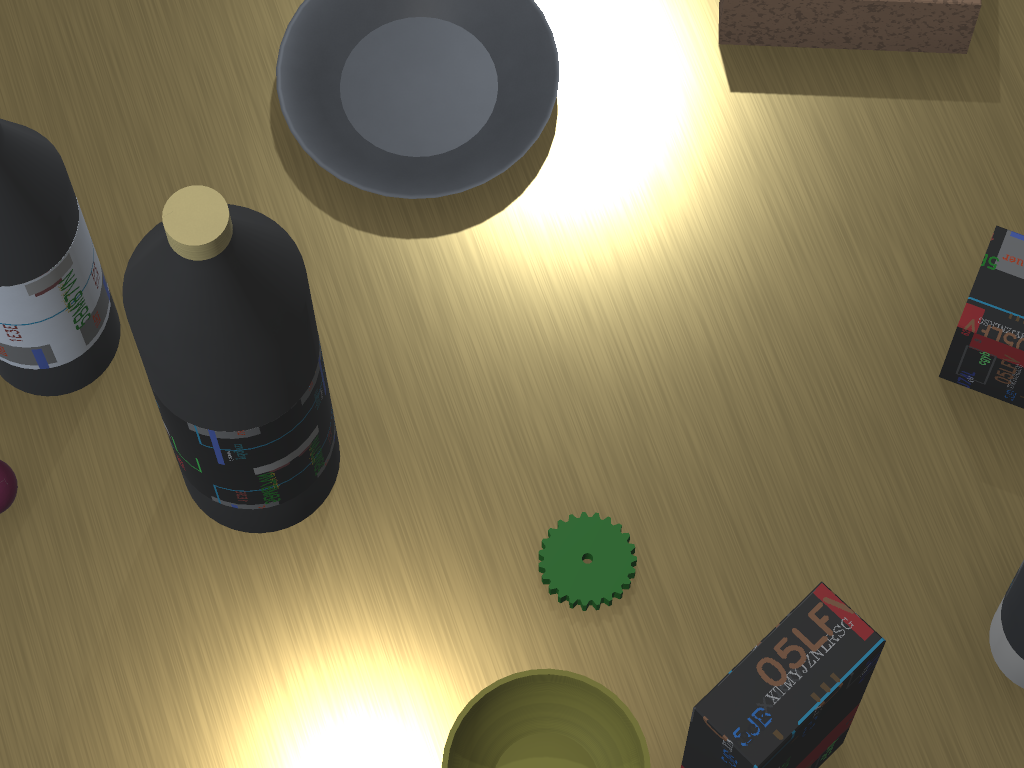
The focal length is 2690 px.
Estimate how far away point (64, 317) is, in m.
1.425
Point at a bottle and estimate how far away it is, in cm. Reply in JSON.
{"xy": [234, 361], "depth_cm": 125.9}
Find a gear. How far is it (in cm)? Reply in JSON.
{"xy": [581, 575], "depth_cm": 145.6}
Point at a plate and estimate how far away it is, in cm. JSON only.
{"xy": [417, 90], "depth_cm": 157.4}
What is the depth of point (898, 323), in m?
1.521
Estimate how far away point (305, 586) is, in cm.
146.5
